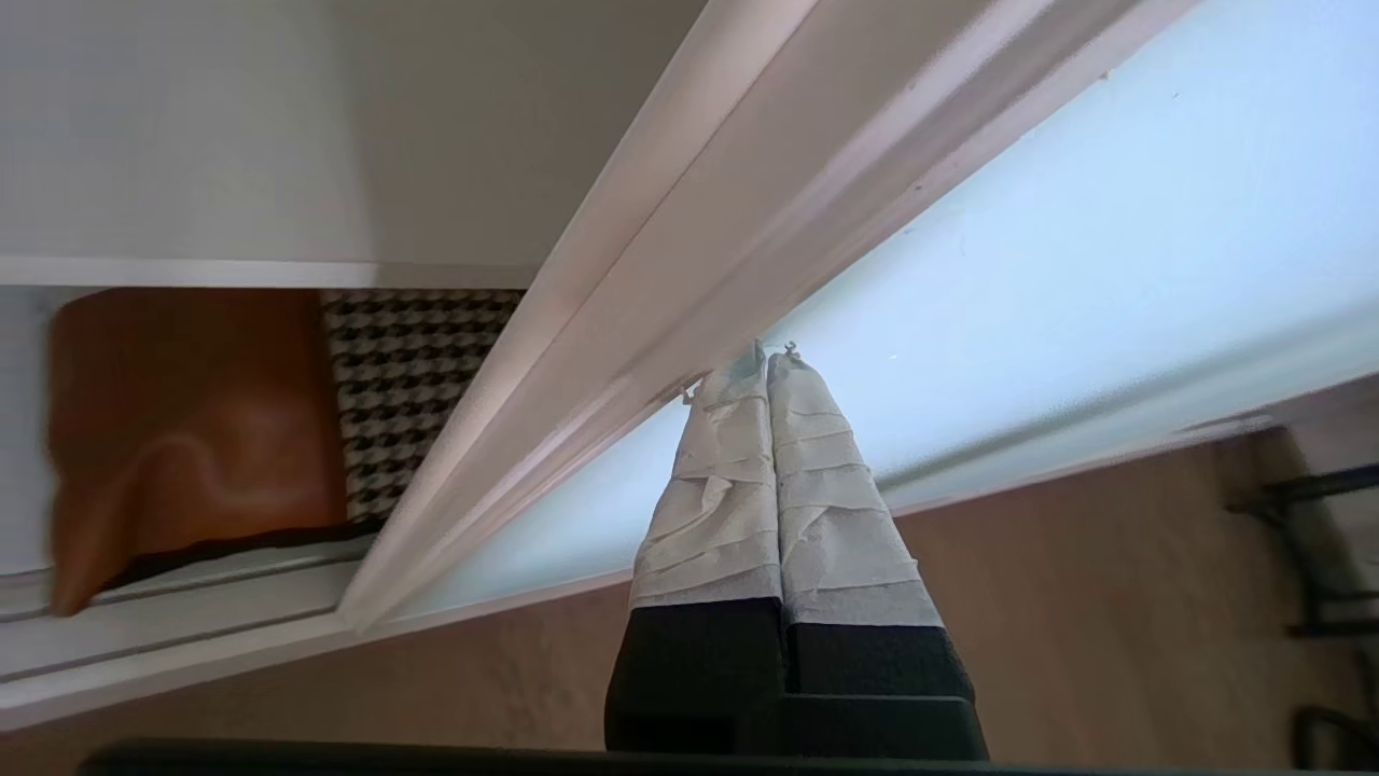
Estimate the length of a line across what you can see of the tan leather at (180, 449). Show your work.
Actual size: about 22.9 cm
Edges: (50, 452), (341, 447)
Size in pixels = sqrt((341 - 50)^2 + (452 - 447)^2) = 291 px
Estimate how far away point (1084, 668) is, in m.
1.208
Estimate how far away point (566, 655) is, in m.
0.760
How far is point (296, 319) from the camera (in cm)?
55.1
